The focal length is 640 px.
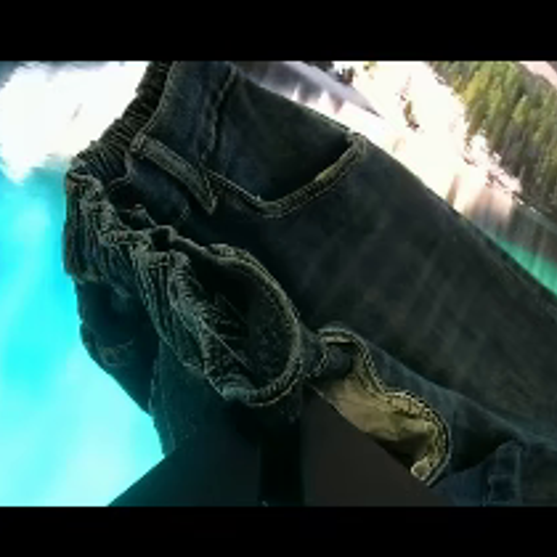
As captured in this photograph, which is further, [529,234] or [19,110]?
[529,234]

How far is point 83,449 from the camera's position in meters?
0.325

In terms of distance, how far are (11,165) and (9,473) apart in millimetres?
155

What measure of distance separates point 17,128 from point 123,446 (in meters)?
0.174

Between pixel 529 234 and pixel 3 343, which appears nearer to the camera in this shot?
pixel 3 343

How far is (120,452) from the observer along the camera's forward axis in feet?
1.089

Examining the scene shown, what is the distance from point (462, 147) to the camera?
454 mm

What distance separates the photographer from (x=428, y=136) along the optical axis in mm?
443

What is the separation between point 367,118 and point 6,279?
247mm

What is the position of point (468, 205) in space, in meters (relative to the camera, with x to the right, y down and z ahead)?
(0.132, -0.051, 0.449)

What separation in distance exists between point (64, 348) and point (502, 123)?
34.5 cm

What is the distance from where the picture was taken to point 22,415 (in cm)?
31.6

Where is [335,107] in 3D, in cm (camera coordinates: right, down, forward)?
(3.7, -11.0, 41.4)

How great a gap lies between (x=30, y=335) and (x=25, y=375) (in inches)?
0.80

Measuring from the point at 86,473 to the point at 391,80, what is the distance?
31.2cm

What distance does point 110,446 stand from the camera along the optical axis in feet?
1.084

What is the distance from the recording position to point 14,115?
0.324 meters

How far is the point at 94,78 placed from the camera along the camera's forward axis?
1.115ft

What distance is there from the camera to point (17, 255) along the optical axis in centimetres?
31.7

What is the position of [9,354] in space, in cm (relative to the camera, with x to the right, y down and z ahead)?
(-13.5, 3.8, 31.5)

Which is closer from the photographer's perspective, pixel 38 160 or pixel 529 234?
pixel 38 160
